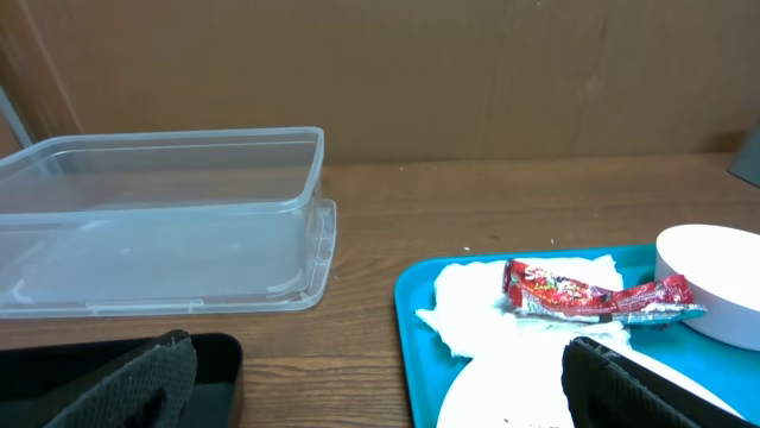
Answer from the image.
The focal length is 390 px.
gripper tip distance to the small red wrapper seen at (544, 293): 24.7 centimeters
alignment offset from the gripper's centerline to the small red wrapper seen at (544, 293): right by 12.9 centimeters and down by 11.7 centimeters
